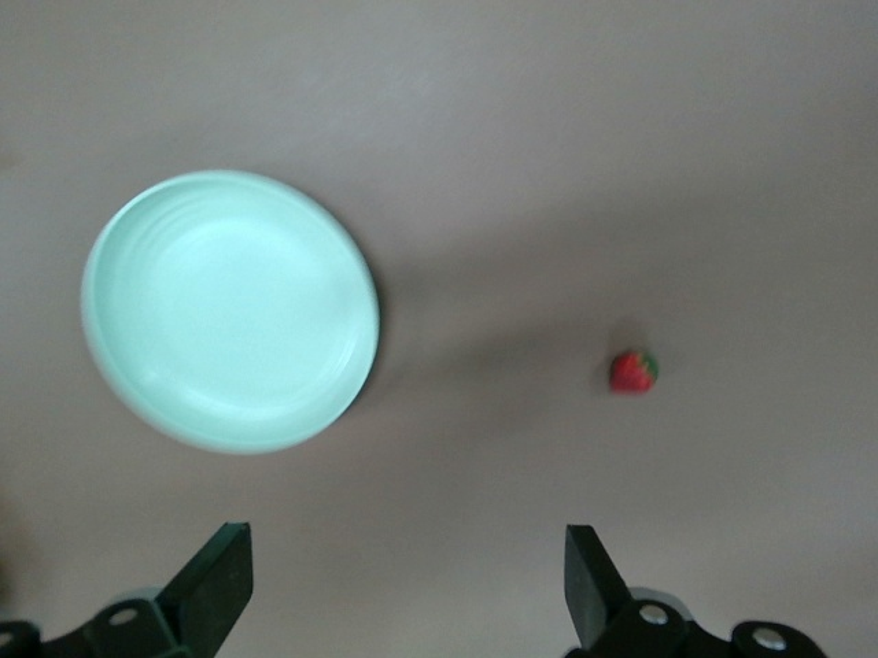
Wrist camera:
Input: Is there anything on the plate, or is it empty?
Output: The plate is empty, with nothing resting on it.
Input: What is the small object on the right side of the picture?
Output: It is a red strawberry with a green top.
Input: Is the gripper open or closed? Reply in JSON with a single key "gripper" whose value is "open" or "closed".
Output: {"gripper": "open"}
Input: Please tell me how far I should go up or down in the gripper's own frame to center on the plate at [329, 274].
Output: 8.6 centimeters up.
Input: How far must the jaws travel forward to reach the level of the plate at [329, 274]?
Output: 21.7 centimeters.
